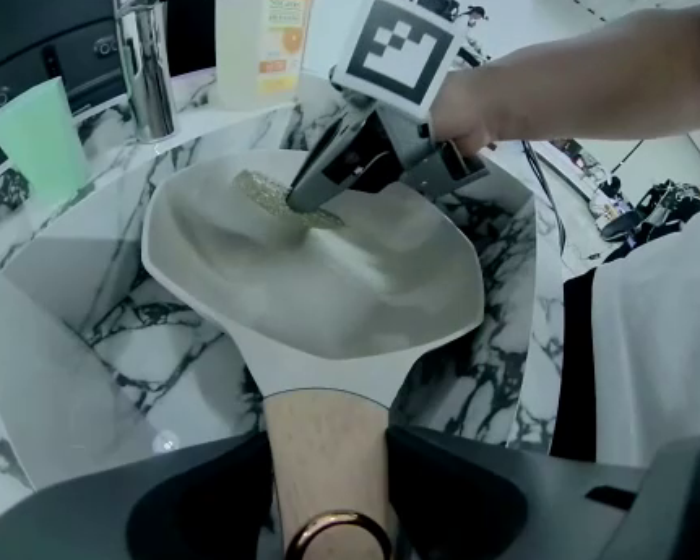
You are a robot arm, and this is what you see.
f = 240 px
Measure the straight-line distance from the spot at pixel (246, 182) to the spot at pixel (315, 130). Measure in inches. Answer in JSON.
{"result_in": 7.1}

For this image, is the spot at pixel (431, 216) less than 9 inches away from the camera? Answer in JSON.
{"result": false}

Please report the distance between the lens and the spot at pixel (372, 271). Measure in inches. Answer in JSON.
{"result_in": 12.6}

camera to the spot at pixel (246, 182) distance pls
Measure in inches. Answer in JSON.
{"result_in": 8.7}

whats closer to the camera the spot at pixel (151, 109) or the spot at pixel (254, 224)
Answer in JSON.
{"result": "spot at pixel (151, 109)"}

For the log: distance between the spot at pixel (431, 216) and the spot at pixel (151, 109), in inches? Answer in JSON.
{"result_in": 12.8}

Is it the case that the spot at pixel (315, 130) lies farther from the camera than the spot at pixel (192, 224)? Answer in JSON.
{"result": true}

How far from the spot at pixel (372, 271) is the spot at pixel (192, 224), in inches? Answer in JSON.
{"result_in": 8.6}

